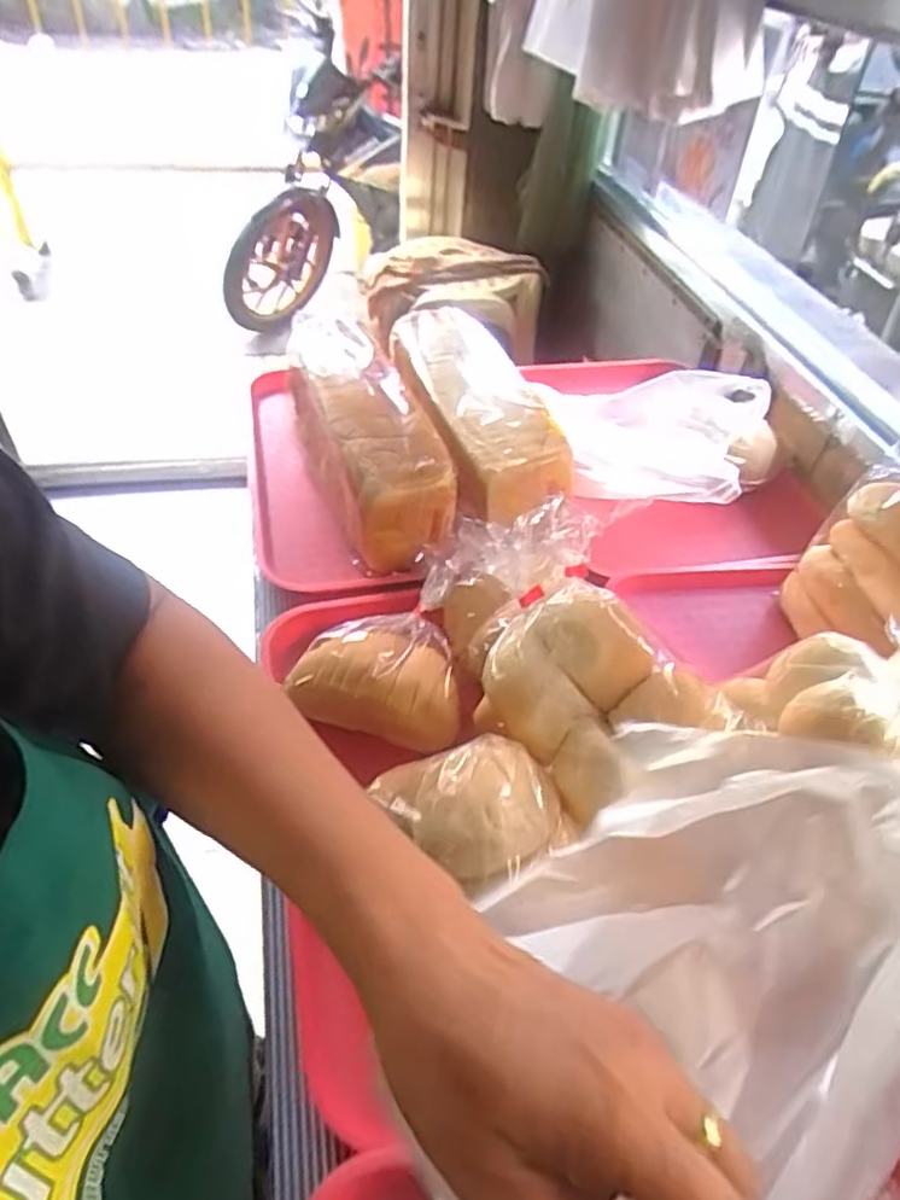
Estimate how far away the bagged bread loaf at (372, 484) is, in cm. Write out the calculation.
Edges: (291, 367), (403, 571)
True size ≈ 24.2 cm
Size in pixels = √((403 − 291)² + (571 − 367)²) = 233 px
Focal length ≈ 730 px
Distance = focal length × true size / size in pixels = 730 × 24.2 / 233 = 75.8 cm
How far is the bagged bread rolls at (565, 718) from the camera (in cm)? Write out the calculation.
Edges: (495, 640), (619, 785)
True size ≈ 11.9 cm
Size in pixels = √((619 − 495)² + (785 − 640)²) = 191 px
Distance = focal length × true size / size in pixels = 730 × 11.9 / 191 = 45.5 cm
